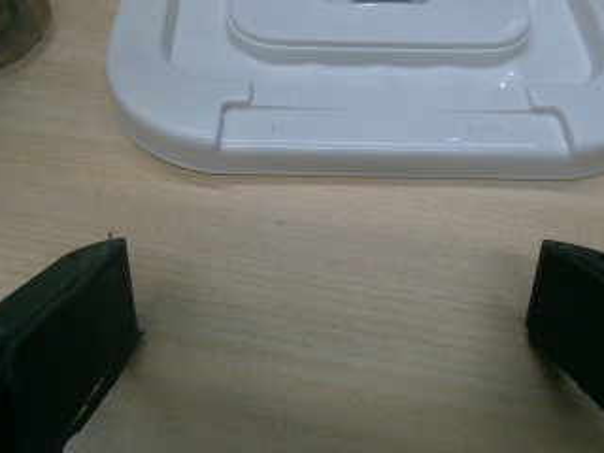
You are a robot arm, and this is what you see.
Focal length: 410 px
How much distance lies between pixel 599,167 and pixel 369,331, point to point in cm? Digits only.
8

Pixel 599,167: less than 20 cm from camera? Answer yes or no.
Yes

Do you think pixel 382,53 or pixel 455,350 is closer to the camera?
pixel 455,350

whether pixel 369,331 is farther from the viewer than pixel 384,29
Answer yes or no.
No

